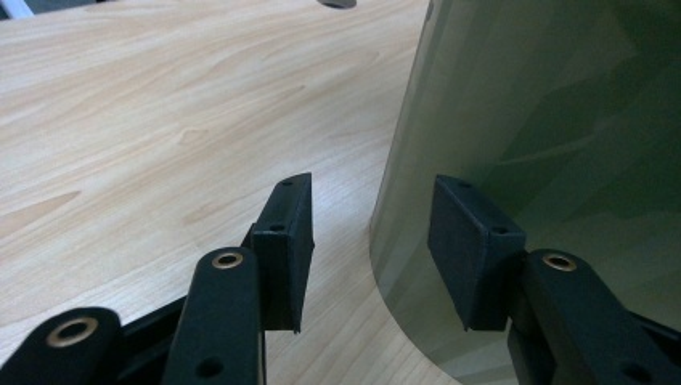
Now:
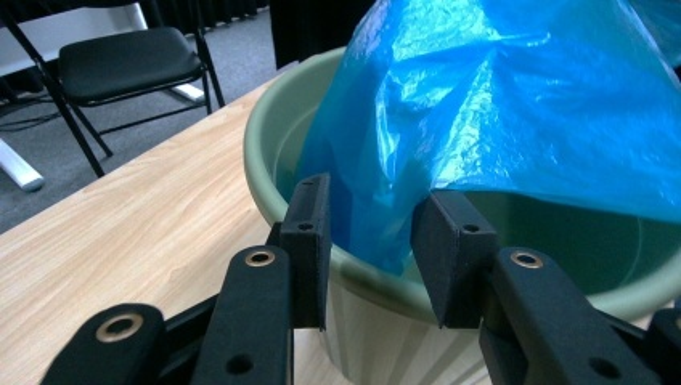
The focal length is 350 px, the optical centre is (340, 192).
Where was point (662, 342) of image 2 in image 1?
on the gripper
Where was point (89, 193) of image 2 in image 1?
[93, 13]
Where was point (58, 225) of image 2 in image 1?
[42, 38]
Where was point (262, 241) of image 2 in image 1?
[315, 127]
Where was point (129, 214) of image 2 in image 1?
[141, 50]
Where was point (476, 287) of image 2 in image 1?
on the gripper
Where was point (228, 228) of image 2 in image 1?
[272, 100]
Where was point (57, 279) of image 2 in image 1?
[23, 101]
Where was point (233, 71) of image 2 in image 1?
out of view
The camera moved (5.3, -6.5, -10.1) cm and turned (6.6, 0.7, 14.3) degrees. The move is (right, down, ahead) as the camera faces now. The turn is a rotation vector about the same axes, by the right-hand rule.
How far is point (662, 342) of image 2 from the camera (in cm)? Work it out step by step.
In image 1: it moves with the camera, so can't triangulate
Depth by eye ≈ 5.5 cm
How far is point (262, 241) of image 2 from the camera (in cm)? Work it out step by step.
In image 1: (315, 127)
Lens distortion: small
Without the rotation = (315, 127) rotated by (-6.6, -0.7, -14.3) degrees = (301, 176)
Parallax in y = 176 - 241 = -65 px
Pixels from centre = 176 - 192 = -16 px
Depth = (focal length × move down - pixels from centre × move ahead) / parallax = (350 × (-6.5) - (-16) × (-10.1)) / (-65) = (-2275 - 161.6) / (-65) = -2436.6 / (-65) = 37.5 cm
